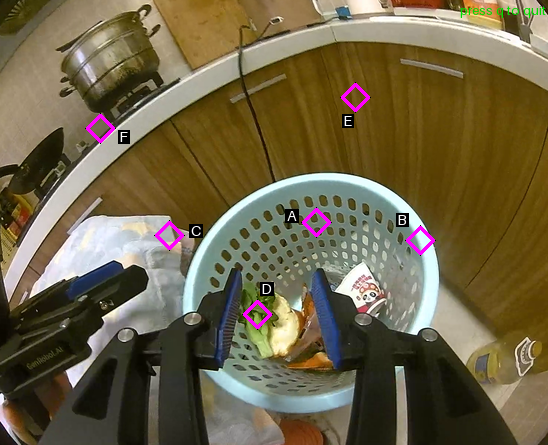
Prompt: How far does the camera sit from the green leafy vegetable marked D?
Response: 29.7 centimeters.

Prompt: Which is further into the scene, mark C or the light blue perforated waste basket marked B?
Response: Mark C.

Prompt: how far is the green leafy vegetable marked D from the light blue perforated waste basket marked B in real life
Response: 22.6 centimeters.

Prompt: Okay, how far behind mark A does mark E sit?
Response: 20.1 centimeters.

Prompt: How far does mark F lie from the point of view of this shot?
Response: 71.3 centimeters.

